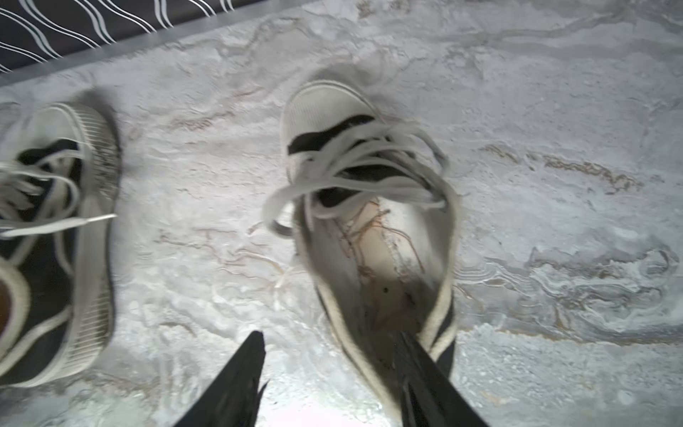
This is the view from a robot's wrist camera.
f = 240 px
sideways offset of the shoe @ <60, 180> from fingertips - left: 27.0 centimetres
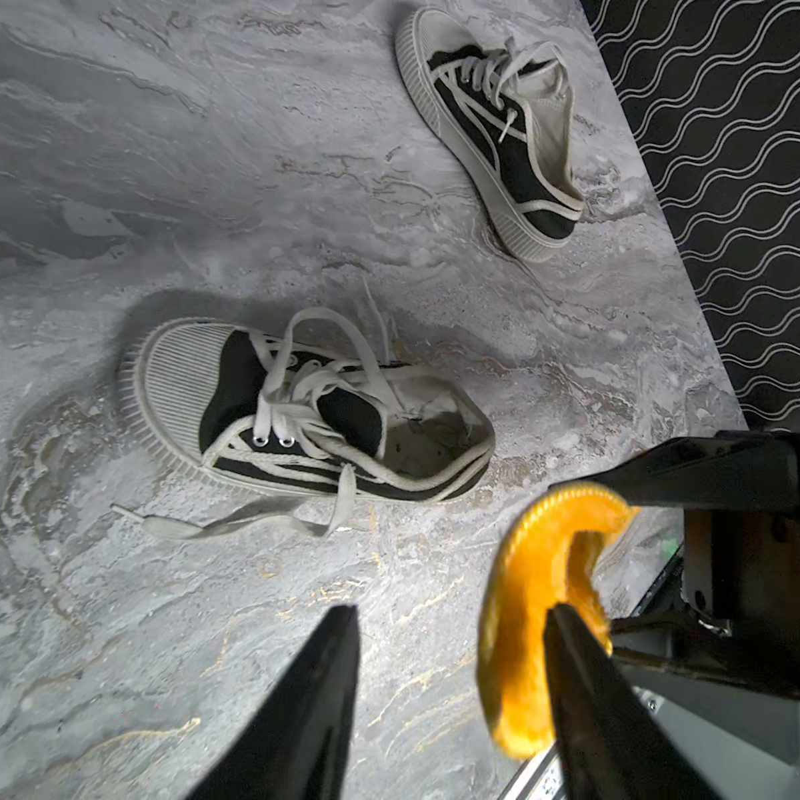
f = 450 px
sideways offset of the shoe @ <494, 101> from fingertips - right: 3.2 centimetres
